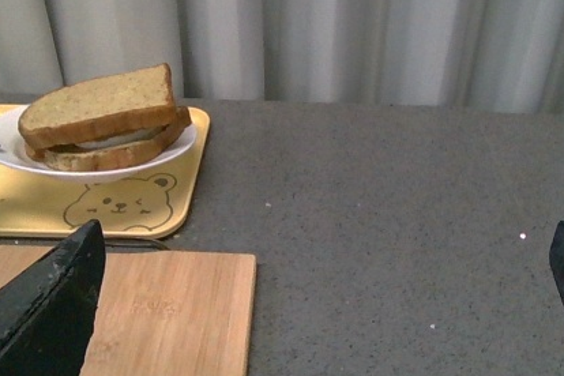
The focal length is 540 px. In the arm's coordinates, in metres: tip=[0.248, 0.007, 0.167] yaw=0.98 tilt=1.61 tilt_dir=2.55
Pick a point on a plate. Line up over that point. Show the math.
Plate: at (177, 145)
Where the gripper would land: below the picture
Gap right in the picture: about -0.106 m
Gap up in the picture: about 0.375 m
Picture right, in the arm's axes = (cos(yaw), sin(yaw)) = (cos(0.98), sin(0.98)) = (0.557, 0.830)
Picture up, in the arm's axes = (-sin(yaw), cos(yaw)) = (-0.830, 0.557)
Move = gap right * picture right + gap up * picture up = -0.106 * (0.557, 0.830) + 0.375 * (-0.830, 0.557) = (-0.370, 0.121) m
Goal = tip + move = (0.248, 0.007) + (-0.370, 0.121) = (-0.122, 0.128) m
Length of the move = sqrt((-0.370)^2 + 0.121^2) = 0.389 m
Lined up before the move (within 0.02 m)? 0.389 >= 0.02, so no
